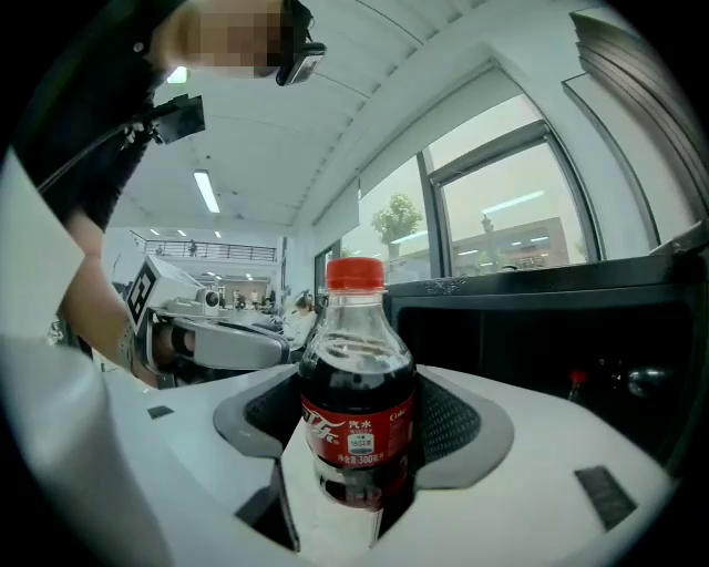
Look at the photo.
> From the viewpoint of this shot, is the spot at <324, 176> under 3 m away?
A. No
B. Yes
B. Yes
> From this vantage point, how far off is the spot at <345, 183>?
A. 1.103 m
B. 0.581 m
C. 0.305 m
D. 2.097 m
D. 2.097 m
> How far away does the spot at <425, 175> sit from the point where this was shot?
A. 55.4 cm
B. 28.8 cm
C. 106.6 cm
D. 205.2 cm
C. 106.6 cm
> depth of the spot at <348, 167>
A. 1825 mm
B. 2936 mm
A. 1825 mm
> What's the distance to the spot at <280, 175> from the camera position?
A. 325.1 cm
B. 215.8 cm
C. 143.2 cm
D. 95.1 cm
B. 215.8 cm
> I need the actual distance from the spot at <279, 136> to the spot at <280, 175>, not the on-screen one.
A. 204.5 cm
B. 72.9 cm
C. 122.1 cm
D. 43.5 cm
B. 72.9 cm
